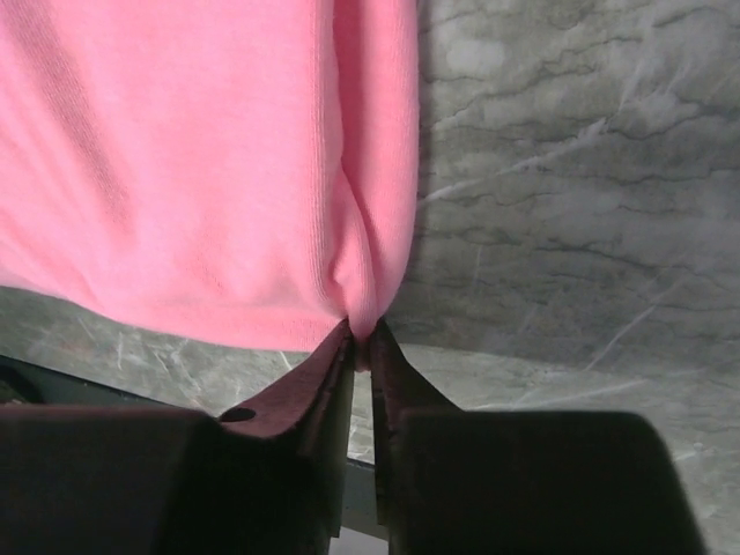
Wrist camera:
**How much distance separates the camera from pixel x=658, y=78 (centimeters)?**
Roughly 7.5 cm.

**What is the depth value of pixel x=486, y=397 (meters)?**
Estimated at 0.159 m.

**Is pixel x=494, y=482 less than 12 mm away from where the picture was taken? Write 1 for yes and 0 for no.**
0

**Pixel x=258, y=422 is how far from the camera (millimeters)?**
Somewhere near 70 mm.

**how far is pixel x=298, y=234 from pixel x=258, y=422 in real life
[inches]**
Approximately 2.0 in.

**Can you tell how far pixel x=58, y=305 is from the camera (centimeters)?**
22.3 cm or so.

